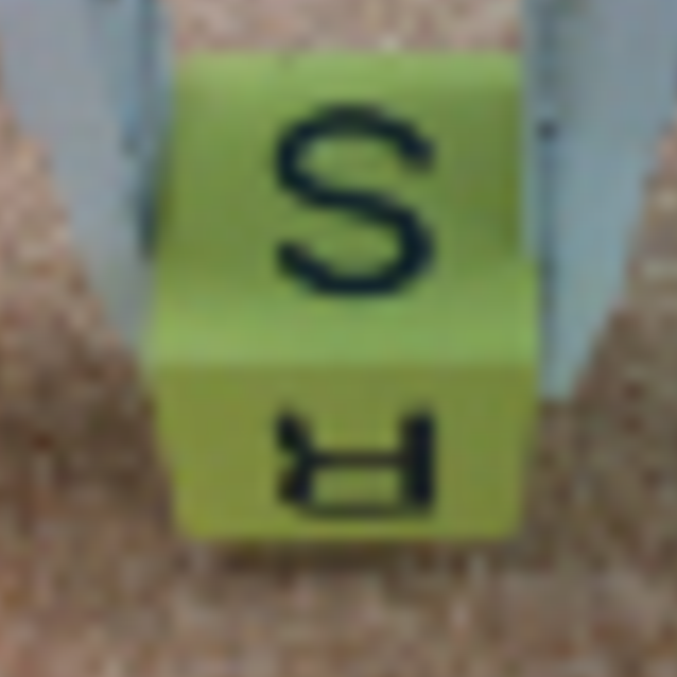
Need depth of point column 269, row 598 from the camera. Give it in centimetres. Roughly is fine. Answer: About 19 cm
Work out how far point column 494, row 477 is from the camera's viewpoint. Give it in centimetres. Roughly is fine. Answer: About 18 cm
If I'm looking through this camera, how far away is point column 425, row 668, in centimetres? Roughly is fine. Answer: About 18 cm
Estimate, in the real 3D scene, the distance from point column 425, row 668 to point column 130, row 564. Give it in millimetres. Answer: About 33 mm
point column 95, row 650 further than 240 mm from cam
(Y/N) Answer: N
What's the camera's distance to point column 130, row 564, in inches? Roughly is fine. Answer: About 8 in
